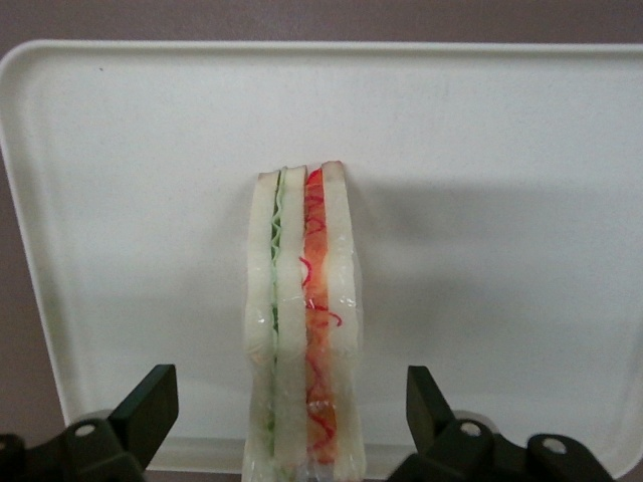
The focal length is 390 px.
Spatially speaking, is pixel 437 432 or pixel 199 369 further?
pixel 199 369

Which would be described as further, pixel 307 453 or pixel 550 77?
pixel 550 77

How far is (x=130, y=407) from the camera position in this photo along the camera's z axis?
0.384ft

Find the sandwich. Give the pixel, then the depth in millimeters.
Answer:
(302,321), 166 millimeters

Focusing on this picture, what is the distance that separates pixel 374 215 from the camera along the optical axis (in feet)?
0.715

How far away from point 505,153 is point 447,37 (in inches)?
2.59

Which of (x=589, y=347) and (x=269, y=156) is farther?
(x=589, y=347)

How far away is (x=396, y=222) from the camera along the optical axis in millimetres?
219

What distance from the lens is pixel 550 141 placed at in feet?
0.666

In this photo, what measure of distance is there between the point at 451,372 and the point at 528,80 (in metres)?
0.172

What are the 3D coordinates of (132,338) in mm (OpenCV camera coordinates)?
(-122, 59, 247)

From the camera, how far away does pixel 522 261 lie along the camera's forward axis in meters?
0.223

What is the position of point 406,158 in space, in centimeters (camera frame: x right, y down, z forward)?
(4.4, -4.7, 20.8)

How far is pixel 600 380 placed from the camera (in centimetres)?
24.5

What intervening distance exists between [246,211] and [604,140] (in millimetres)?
194

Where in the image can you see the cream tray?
(482, 151)

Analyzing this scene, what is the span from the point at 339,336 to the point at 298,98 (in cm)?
12.2

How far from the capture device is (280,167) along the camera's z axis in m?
0.212

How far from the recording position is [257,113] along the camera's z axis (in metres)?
0.204
